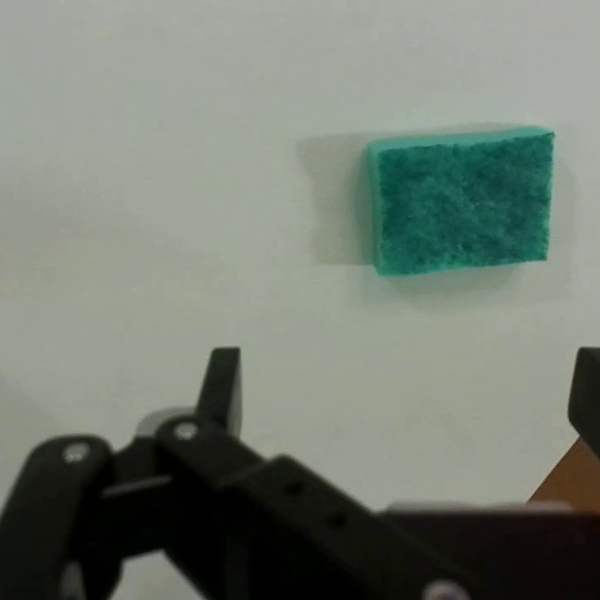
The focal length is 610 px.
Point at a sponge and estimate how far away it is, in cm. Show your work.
Pixel: (464, 204)
Opposite edges: (370, 209), (551, 193)
Size in the image = sqrt((551 - 370)^2 + (209 - 193)^2) = 182 px
True size ≈ 8.3 cm
Depth = focal length * true size / size in the image = 610 * 8.3 / 182 = 27.8 cm
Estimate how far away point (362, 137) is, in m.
0.275
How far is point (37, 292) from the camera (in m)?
0.287
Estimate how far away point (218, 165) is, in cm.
27.3
